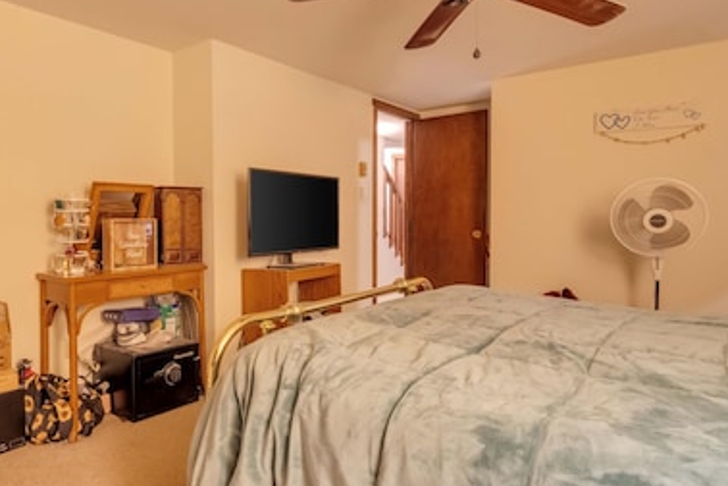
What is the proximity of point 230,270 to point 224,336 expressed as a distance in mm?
1804

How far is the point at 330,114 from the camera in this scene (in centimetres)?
403

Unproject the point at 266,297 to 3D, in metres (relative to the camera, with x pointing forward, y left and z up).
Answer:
(3.25, 0.68, -0.36)

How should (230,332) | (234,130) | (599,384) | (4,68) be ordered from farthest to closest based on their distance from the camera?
(234,130) → (4,68) → (230,332) → (599,384)

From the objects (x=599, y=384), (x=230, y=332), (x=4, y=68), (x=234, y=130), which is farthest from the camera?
(x=234, y=130)

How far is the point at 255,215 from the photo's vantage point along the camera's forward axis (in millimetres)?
3165

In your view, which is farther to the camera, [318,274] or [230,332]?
[318,274]

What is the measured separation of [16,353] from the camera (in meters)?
2.49

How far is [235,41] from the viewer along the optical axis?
305 centimetres

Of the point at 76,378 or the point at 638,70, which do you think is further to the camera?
the point at 638,70

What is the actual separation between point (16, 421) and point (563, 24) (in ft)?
11.9

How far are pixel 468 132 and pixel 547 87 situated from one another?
3.42ft

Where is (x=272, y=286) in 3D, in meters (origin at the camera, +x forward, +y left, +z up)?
(3.22, 0.63, -0.28)

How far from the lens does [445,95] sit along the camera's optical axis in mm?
4538

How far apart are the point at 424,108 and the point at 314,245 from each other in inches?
86.0

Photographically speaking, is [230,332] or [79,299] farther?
[79,299]

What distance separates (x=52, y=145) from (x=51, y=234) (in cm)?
51

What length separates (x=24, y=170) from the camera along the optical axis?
2.49m

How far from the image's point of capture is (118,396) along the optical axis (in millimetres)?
2749

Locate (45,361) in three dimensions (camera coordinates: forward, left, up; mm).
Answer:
(2520, 1751, -644)

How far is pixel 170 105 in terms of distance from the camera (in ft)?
10.6

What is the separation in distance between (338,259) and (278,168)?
1.02 metres

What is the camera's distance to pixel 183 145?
3212 millimetres
